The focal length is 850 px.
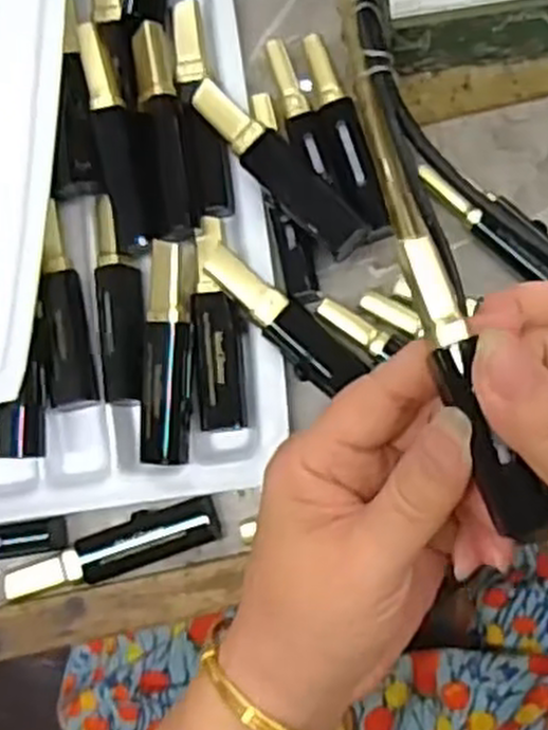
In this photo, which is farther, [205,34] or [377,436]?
[205,34]

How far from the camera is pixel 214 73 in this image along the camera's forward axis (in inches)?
13.68

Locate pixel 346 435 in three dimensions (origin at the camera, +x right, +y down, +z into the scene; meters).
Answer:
(0.022, 0.021, 0.252)

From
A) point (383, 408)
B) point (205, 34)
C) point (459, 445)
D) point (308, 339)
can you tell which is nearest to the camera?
point (459, 445)

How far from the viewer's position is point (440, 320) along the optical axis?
22.7 centimetres

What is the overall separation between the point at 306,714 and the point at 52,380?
0.517ft

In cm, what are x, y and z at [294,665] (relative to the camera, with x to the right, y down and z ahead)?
(0.6, 8.7, 24.4)

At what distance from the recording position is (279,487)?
0.848 ft

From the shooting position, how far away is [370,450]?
25.3cm

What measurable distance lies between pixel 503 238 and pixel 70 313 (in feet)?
0.558

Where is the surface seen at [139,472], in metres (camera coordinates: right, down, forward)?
(-0.052, 0.042, 0.332)

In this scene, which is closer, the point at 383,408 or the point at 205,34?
the point at 383,408

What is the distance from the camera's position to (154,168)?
0.326m

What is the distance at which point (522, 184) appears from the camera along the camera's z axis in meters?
0.328

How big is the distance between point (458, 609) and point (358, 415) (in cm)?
20.5

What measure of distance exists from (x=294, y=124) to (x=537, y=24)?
97 millimetres

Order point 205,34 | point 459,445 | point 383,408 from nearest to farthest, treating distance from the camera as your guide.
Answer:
point 459,445 → point 383,408 → point 205,34

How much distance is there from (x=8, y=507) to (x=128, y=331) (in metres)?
0.084

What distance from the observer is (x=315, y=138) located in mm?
328

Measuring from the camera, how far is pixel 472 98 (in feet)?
1.097

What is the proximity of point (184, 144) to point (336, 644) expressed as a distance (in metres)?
0.196

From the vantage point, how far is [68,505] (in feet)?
1.092

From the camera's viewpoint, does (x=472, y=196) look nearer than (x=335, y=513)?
No
